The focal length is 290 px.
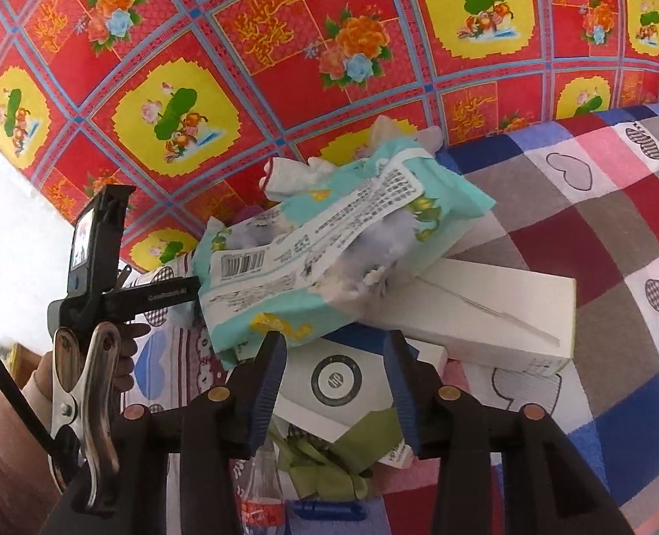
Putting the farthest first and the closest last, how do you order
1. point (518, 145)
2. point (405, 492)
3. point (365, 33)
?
point (518, 145)
point (365, 33)
point (405, 492)

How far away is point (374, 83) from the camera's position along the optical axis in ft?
0.704

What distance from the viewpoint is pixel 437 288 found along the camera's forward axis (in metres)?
0.166

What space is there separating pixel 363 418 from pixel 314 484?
0.235 feet

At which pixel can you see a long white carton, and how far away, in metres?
(488, 315), 0.145 metres

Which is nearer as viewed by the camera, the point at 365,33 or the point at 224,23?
the point at 224,23

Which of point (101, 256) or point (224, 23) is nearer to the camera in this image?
point (224, 23)

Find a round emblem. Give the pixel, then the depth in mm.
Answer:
(336, 379), 171 mm

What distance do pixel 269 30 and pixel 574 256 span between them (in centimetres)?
29.0

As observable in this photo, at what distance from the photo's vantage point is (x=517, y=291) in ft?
0.472

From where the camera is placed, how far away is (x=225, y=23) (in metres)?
0.151

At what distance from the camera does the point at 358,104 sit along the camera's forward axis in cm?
23.2

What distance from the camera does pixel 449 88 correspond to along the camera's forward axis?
219mm

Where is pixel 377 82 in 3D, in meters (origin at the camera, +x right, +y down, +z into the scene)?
(0.041, -0.160, 0.214)

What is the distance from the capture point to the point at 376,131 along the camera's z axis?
24.8cm

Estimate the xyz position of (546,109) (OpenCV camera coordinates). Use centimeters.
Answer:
(24.6, -18.0, 22.8)

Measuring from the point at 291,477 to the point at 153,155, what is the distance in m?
0.304

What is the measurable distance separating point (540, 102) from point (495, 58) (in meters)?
0.087

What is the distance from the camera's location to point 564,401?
0.127 m

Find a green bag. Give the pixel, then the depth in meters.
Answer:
(336,457), 0.158 meters
